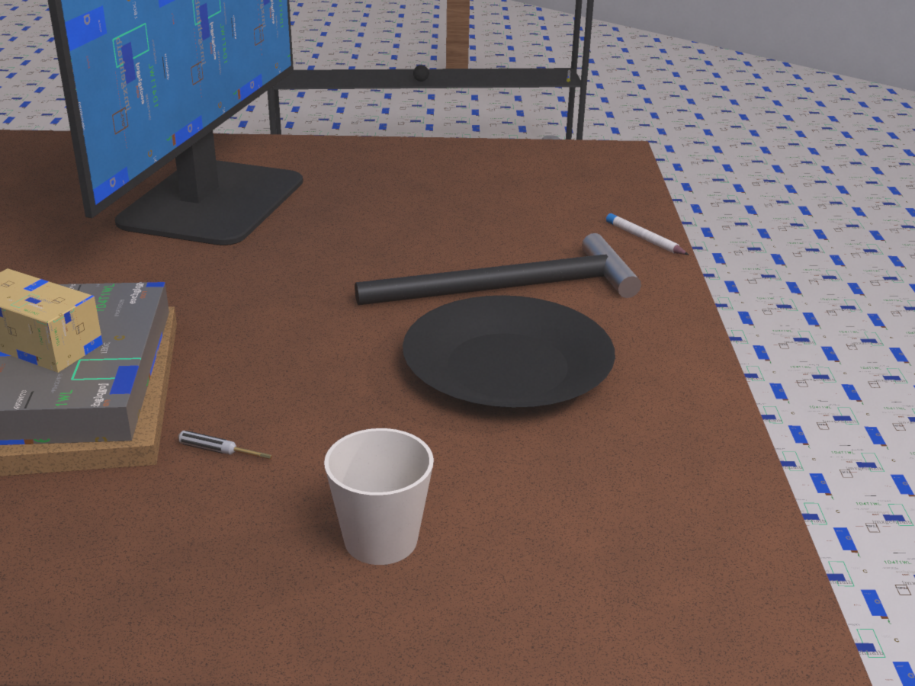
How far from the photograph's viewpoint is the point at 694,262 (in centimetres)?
126.7

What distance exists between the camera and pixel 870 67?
4.00 meters

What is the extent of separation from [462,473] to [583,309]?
0.31 m

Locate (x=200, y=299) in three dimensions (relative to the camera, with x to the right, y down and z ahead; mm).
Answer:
(-277, -46, 1170)

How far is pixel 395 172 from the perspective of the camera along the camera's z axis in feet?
4.86

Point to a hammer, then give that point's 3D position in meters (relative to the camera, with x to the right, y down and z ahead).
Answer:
(507, 277), at (0.055, -0.072, 1.188)

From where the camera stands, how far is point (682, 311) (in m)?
1.17

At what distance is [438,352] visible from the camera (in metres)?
1.07

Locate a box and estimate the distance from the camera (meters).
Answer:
[46,321], 0.913 meters

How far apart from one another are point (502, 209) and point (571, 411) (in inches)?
17.56

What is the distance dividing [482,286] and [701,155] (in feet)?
7.71

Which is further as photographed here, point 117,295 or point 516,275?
point 516,275

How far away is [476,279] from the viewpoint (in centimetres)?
118.0

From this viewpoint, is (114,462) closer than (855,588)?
Yes

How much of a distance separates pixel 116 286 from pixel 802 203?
2.40 metres

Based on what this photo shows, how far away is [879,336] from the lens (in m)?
2.44

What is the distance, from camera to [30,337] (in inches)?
36.70

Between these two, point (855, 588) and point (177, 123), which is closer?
point (177, 123)

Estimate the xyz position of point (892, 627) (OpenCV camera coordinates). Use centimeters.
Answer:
(67.3, 44.1, 168.5)
